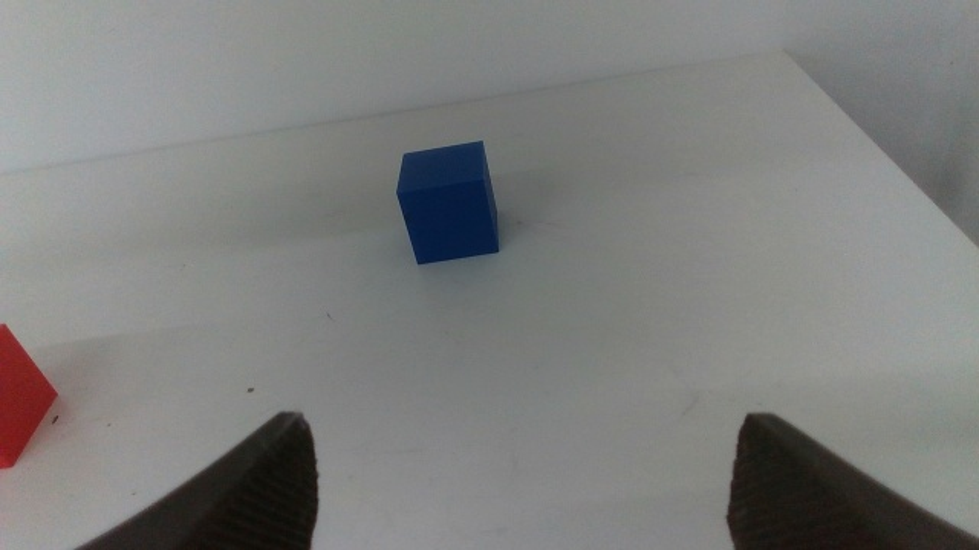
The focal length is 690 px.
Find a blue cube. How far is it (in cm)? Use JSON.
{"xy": [452, 202], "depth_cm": 39.9}
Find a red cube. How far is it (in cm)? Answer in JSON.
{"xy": [19, 399], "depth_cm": 34.9}
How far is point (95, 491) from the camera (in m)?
0.317
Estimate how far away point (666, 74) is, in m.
0.607
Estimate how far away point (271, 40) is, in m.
0.611
